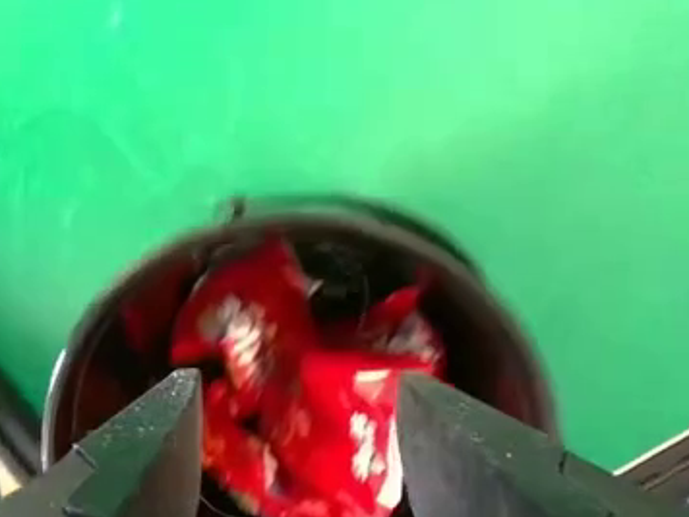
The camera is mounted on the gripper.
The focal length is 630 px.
How far away does the black basket at (103, 353) sit from the point where this was shot? A rough figure will do. Reply in plain English.
It's about 18 cm away.
Which is more close to camera, the point at (426, 241) or the point at (299, 475)? Reply in plain English.
Pretty sure it's the point at (426, 241).
i need the depth for the point at (419, 407)
A rough figure will do. Reply in plain English.
The point at (419, 407) sits about 10 cm away.
